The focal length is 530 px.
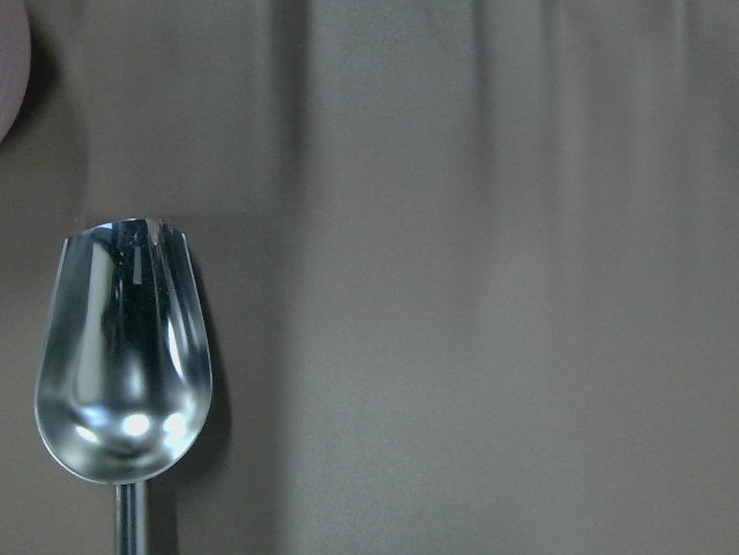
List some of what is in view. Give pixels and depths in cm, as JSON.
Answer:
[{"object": "steel scoop", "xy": [121, 348], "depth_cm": 30.0}]

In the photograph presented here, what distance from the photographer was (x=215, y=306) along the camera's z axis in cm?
32.8

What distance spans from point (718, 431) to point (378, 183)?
0.26 metres

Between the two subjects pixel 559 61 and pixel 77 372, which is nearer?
pixel 77 372

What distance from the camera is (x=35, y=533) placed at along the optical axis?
334 millimetres

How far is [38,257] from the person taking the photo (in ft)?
1.07

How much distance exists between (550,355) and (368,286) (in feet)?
0.39

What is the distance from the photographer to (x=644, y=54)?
321 mm

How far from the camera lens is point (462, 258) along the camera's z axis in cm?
32.6

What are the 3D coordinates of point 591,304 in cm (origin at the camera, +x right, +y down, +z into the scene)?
(13.5, 1.8, 32.7)

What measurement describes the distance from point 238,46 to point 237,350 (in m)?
0.18

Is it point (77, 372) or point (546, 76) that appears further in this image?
point (546, 76)

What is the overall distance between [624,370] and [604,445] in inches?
1.90

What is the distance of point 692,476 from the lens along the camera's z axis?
0.33m

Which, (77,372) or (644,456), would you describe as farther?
(644,456)

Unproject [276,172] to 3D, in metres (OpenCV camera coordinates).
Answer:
(-0.057, -0.062, 0.324)

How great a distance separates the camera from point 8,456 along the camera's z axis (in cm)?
33.2

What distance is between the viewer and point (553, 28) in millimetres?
320
